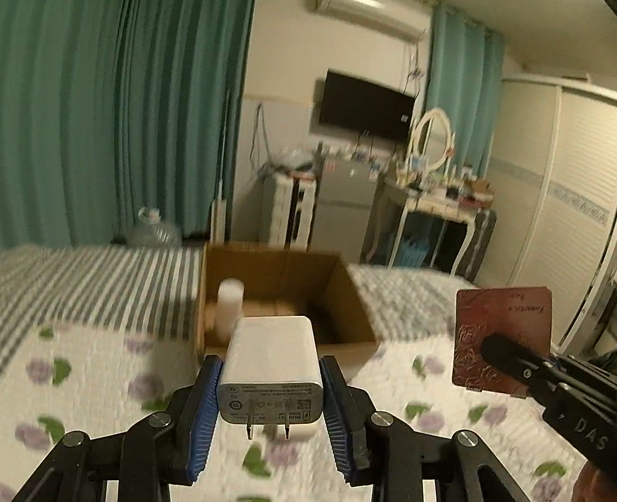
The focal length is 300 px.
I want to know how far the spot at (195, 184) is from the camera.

207.4 cm

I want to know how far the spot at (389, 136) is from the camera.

209.8 cm

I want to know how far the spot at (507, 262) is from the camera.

207.8 cm

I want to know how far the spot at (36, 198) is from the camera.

87.1 cm

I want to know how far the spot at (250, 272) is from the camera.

45.5 cm

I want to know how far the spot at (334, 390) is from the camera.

8.7 cm

